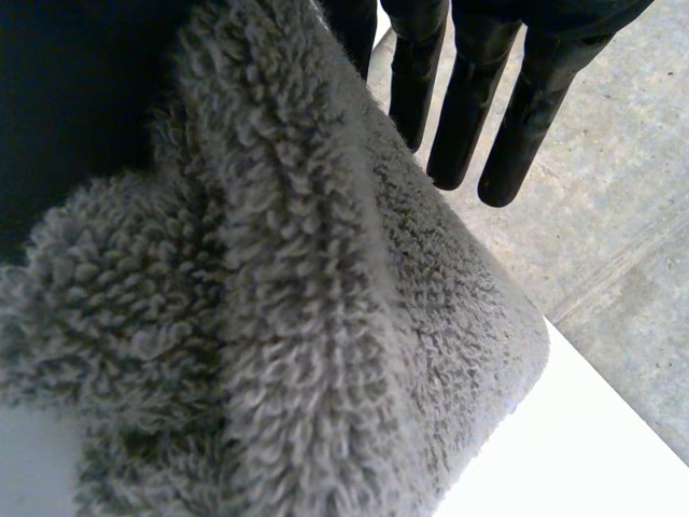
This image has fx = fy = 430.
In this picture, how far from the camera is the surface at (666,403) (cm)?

About 48.5 cm.

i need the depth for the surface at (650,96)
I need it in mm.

About 535 mm.

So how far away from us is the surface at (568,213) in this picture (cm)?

About 57.5 cm.

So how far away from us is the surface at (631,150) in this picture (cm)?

About 54.0 cm.

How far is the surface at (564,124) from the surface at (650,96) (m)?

About 0.100 m.

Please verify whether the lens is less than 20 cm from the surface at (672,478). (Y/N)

N.

